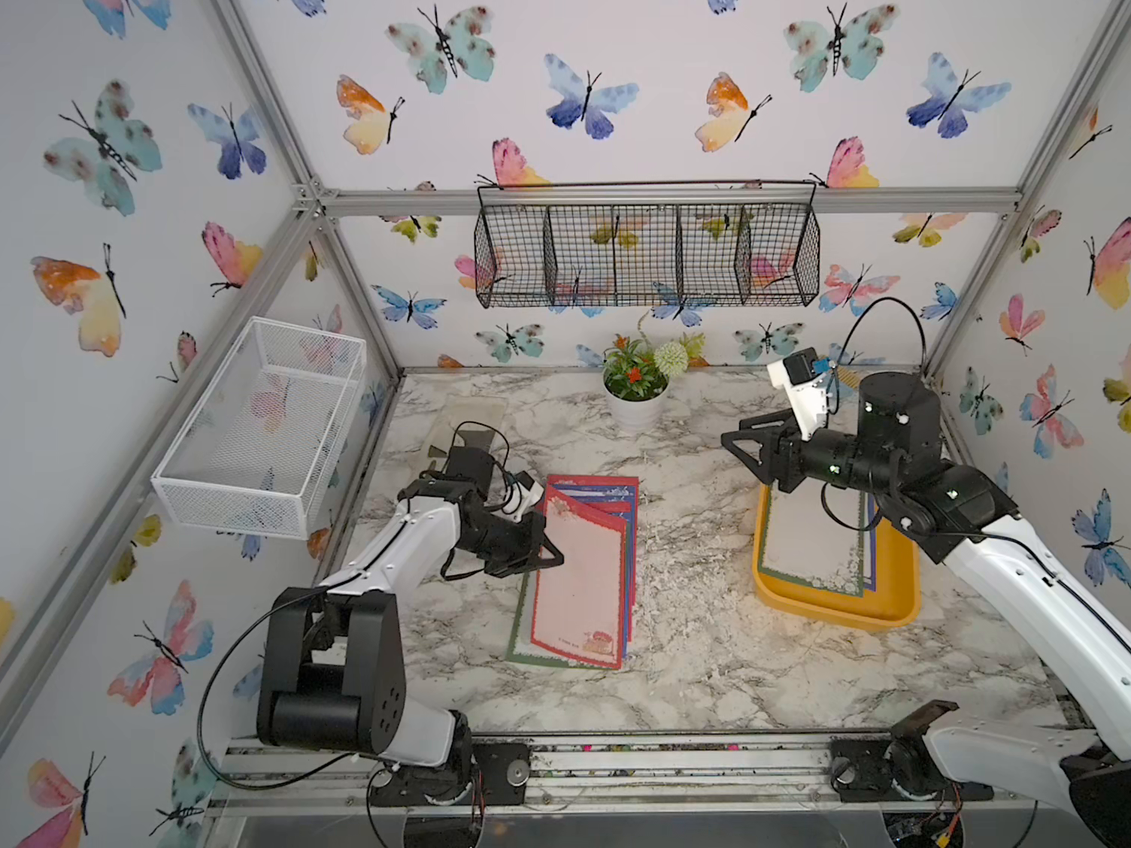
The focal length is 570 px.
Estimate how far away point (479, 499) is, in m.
0.697
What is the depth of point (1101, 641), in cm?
42.5
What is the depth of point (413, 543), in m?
0.548
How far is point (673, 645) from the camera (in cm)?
86.5
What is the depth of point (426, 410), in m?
1.168
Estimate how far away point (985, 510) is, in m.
0.500
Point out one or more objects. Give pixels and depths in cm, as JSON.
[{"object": "potted flower plant", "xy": [637, 374], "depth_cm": 101.6}]
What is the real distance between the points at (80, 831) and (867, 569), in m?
1.018
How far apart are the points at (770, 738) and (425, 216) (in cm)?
100.0
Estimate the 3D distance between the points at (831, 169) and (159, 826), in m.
1.280
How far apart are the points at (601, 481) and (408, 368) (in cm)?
54.8
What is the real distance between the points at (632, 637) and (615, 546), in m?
0.155
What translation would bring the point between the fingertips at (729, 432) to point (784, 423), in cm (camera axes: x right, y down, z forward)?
5.0, -1.1, -6.7
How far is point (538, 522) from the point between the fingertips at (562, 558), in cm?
10.1
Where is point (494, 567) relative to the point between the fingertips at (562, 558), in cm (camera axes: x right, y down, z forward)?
-8.8, -0.3, -6.1
